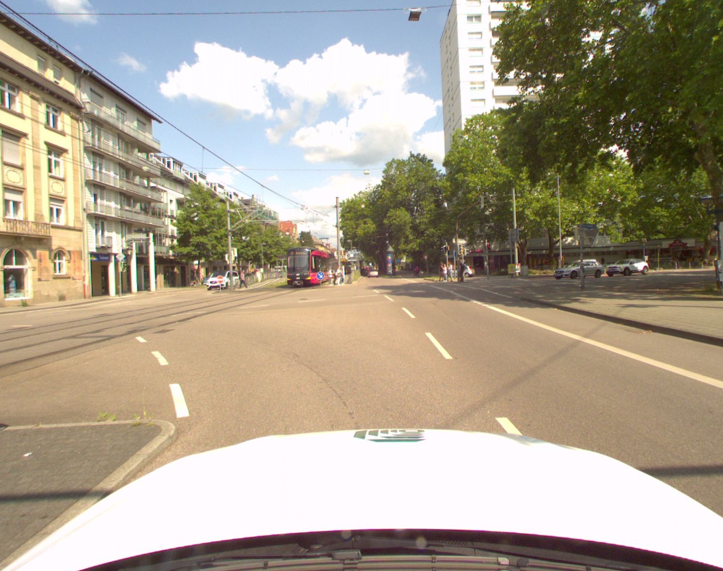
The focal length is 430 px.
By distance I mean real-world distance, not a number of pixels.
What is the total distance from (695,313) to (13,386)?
14.3 metres

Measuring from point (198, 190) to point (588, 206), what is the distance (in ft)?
166

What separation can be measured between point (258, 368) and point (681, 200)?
63.9 meters

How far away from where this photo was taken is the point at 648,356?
710 cm

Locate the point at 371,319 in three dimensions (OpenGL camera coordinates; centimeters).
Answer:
(34, -101, -1323)

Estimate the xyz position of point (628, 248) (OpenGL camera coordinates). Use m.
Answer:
(42.86, 5.91, -67.10)

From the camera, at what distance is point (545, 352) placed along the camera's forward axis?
7.74 metres

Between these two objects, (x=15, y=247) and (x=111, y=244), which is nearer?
(x=15, y=247)

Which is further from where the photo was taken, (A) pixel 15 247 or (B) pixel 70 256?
(B) pixel 70 256

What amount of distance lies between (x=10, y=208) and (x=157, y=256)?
25315 mm

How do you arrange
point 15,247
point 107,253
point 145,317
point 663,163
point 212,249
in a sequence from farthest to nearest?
point 212,249 > point 107,253 > point 15,247 > point 663,163 > point 145,317

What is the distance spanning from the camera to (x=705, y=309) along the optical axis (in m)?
11.3

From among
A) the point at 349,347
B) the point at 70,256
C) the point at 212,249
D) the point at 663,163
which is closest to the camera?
the point at 349,347

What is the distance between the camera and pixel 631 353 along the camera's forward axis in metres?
7.30

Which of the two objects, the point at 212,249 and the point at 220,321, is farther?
the point at 212,249

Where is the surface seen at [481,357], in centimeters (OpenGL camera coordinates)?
(206, -120, -736)

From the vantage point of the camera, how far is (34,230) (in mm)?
30608

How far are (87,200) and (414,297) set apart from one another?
31.4 meters

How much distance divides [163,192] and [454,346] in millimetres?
57422

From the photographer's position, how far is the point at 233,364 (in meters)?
7.57

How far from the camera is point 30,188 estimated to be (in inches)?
1218

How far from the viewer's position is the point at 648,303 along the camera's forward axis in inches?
532

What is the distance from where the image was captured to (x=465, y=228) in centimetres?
5244
